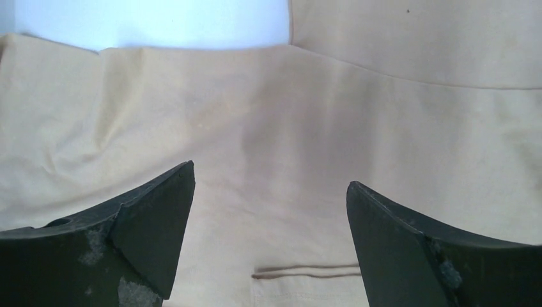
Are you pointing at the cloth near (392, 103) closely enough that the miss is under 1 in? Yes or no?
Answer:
no
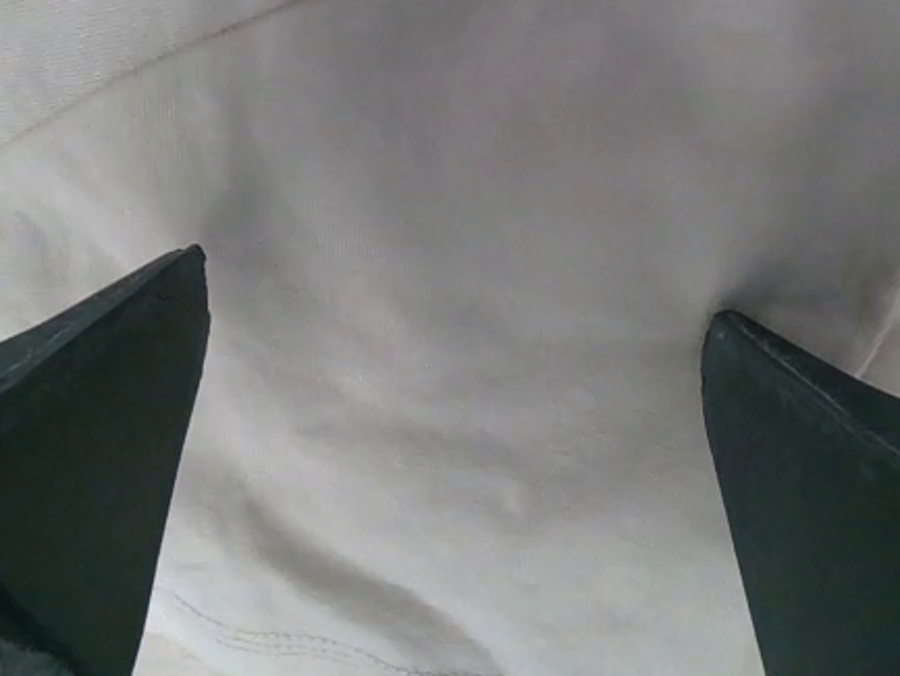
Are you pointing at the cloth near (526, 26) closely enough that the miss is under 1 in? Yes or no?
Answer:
no
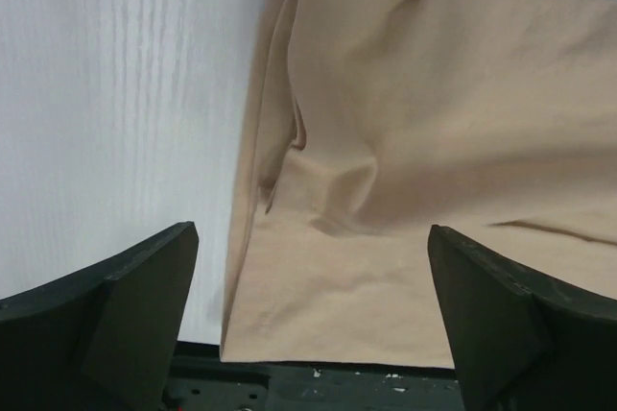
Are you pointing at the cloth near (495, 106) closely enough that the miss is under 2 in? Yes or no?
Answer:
no
